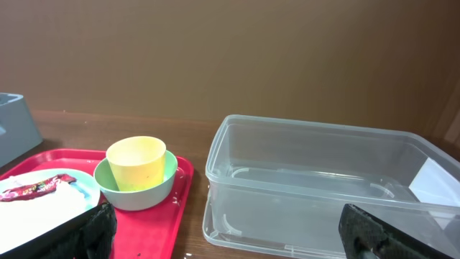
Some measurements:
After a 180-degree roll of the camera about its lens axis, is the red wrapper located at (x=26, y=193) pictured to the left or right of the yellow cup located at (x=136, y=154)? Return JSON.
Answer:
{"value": "right"}
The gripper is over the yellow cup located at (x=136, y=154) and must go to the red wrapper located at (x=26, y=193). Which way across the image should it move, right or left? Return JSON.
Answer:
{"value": "left"}
